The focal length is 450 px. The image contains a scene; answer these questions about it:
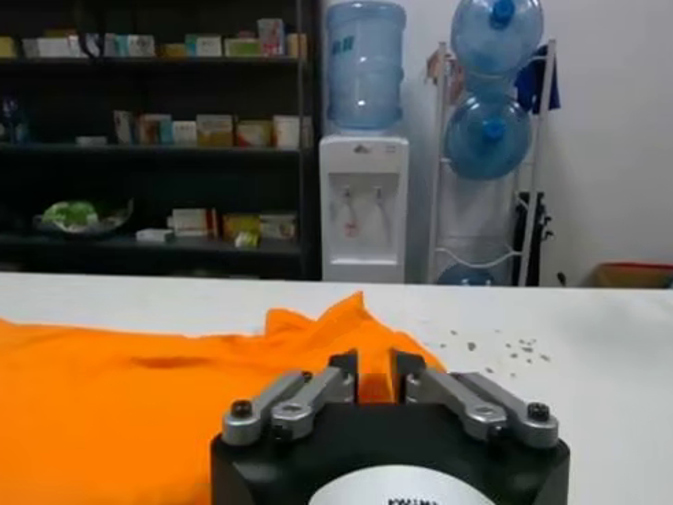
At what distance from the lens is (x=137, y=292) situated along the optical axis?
0.585 m

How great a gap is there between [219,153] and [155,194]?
19.63 inches

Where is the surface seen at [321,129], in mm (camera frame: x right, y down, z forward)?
(-58, -481, 1784)

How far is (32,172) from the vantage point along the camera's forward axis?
6.693 feet

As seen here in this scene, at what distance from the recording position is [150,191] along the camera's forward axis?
2.003 m

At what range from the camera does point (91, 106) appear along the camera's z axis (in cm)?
194.6

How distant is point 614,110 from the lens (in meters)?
1.674

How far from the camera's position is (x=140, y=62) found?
5.393 feet

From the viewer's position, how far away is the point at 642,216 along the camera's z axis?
5.835ft

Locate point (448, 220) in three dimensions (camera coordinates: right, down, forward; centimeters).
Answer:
(47.5, -13.6, 188.8)

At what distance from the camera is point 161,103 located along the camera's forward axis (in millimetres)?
1912

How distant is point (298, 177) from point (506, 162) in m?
0.859

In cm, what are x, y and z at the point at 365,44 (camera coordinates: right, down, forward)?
(9.3, -66.2, 144.3)

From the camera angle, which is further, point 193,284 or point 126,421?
point 193,284

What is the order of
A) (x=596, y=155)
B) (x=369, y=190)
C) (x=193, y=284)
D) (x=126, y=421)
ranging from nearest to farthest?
1. (x=126, y=421)
2. (x=193, y=284)
3. (x=369, y=190)
4. (x=596, y=155)

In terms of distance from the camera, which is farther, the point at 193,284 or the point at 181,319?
the point at 193,284

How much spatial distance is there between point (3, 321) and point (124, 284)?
139mm

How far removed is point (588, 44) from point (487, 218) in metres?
0.730

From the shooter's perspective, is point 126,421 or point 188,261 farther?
point 188,261

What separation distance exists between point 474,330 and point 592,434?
0.164 metres

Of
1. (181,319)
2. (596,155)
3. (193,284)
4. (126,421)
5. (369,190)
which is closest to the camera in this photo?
(126,421)

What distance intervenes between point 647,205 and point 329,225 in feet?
4.241

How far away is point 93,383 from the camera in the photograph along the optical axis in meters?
0.401
